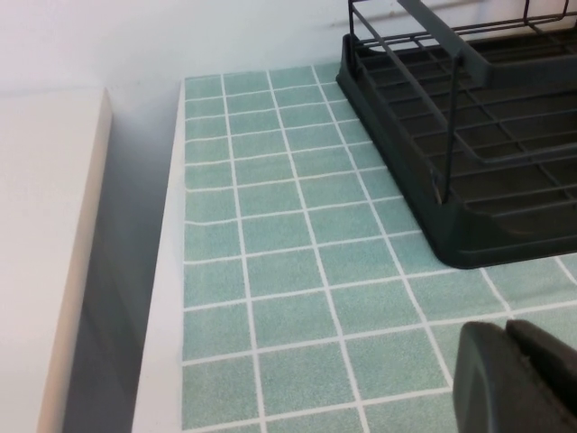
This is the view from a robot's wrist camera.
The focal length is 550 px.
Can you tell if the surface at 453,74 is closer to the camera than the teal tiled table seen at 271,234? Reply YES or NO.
YES.

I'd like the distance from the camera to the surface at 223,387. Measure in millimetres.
293 mm.

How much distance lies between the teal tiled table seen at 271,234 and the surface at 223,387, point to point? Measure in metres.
0.126 m.

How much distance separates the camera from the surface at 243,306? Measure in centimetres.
33.7 cm.

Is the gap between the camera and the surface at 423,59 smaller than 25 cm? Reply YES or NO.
NO.

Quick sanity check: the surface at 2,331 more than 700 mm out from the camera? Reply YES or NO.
NO.

